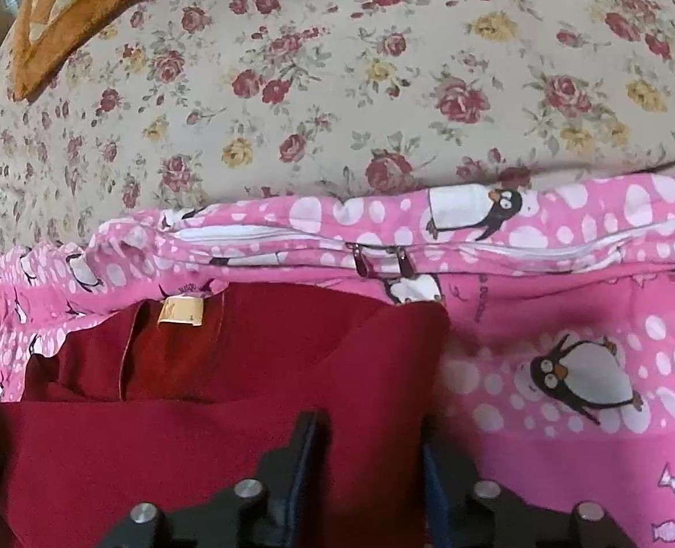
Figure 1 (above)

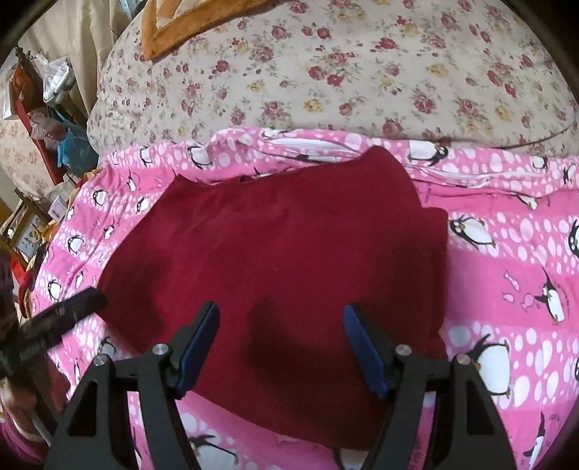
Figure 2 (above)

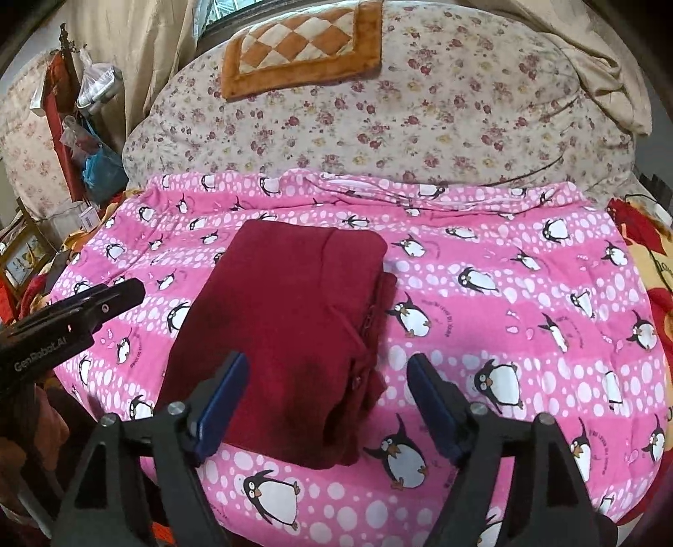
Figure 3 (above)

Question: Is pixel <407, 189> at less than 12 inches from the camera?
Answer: nope

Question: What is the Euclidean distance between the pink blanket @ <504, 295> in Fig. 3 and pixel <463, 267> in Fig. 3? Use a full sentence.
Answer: The pink blanket @ <504, 295> in Fig. 3 and pixel <463, 267> in Fig. 3 are 2.7 inches apart.

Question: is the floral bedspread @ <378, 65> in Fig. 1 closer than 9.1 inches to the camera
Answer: yep

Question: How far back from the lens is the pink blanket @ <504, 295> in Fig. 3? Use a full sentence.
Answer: The photo places the pink blanket @ <504, 295> in Fig. 3 at a depth of 9.7 inches.

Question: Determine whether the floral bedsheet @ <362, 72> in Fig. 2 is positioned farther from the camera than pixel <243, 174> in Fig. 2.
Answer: nope

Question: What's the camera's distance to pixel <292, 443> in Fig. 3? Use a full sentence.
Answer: The camera sees pixel <292, 443> in Fig. 3 at a depth of 5.2 inches.

